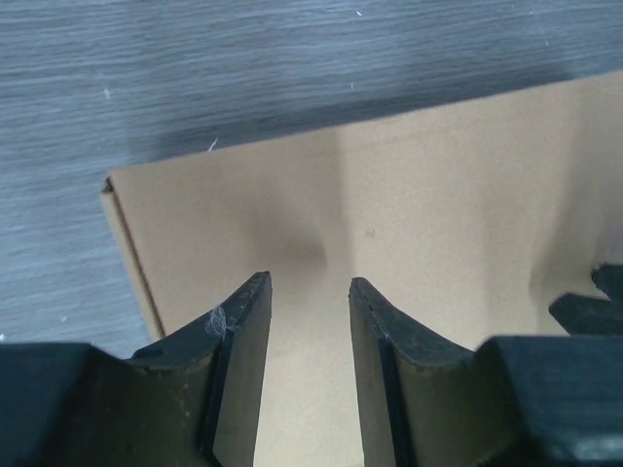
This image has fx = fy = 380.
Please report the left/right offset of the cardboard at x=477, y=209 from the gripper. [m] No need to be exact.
right 0.08 m
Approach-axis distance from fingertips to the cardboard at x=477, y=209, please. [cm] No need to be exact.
4 cm
